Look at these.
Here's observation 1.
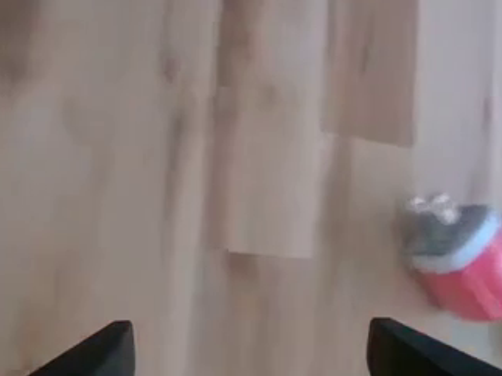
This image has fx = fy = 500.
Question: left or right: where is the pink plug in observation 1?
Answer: right

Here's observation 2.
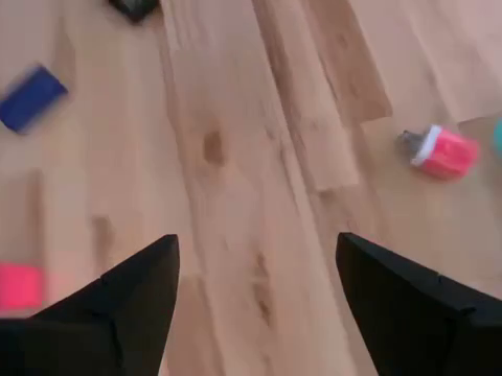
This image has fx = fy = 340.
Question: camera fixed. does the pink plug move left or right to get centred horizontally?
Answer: left

